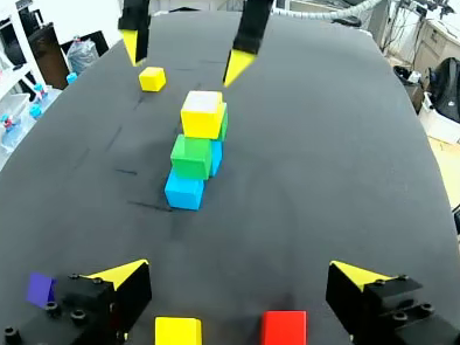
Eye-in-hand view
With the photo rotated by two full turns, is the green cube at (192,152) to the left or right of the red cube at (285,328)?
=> left
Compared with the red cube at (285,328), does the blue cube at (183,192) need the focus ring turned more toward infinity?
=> yes
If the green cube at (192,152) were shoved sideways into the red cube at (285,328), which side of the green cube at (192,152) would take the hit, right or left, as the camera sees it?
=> right
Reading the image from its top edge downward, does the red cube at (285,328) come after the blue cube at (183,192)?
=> yes
